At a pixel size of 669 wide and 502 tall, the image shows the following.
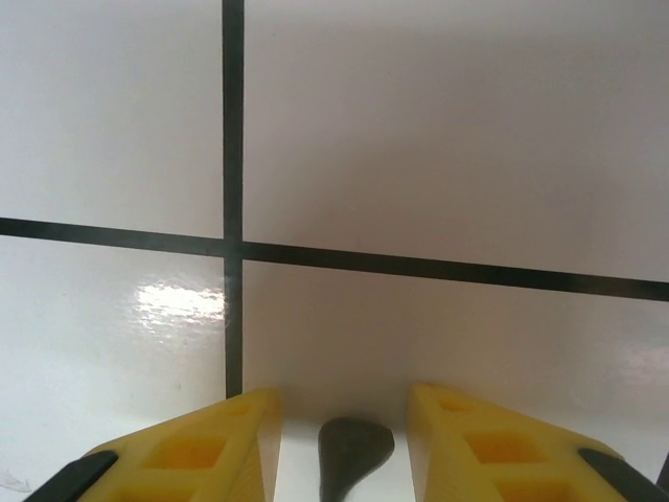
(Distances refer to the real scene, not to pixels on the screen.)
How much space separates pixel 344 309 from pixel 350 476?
3.6cm

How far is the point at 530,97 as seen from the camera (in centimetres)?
7.1

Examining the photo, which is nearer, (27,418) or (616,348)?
(616,348)

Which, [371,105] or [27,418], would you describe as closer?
[371,105]

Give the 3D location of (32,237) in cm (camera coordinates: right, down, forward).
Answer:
(-6.5, -0.4, 8.8)

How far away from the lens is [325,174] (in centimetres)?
7.8

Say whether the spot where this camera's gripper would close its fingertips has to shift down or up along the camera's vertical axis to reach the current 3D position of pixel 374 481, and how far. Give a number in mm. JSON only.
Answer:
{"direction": "down", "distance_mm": 21}

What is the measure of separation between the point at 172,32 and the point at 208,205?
3.1 cm

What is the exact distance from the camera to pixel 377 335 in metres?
0.088

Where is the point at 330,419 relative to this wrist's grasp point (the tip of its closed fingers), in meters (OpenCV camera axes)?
(-0.003, 0.004, 0.003)

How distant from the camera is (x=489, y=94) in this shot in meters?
0.072

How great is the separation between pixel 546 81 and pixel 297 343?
69 mm

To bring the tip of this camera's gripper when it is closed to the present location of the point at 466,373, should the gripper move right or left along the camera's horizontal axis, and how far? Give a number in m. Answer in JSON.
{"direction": "right", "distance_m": 0.027}

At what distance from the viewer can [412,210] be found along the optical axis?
79 mm

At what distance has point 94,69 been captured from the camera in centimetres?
7.6

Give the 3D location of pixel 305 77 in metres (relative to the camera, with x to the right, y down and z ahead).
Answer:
(-0.005, -0.032, 0.073)

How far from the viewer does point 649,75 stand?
68 mm

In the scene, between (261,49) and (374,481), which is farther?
(374,481)

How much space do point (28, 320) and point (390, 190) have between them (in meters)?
0.088

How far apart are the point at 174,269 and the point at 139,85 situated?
3.6 centimetres

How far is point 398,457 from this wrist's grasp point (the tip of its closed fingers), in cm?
2.0

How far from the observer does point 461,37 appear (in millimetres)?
69

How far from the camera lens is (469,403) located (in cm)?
7.9

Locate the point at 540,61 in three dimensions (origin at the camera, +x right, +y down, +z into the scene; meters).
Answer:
(0.035, -0.033, 0.069)
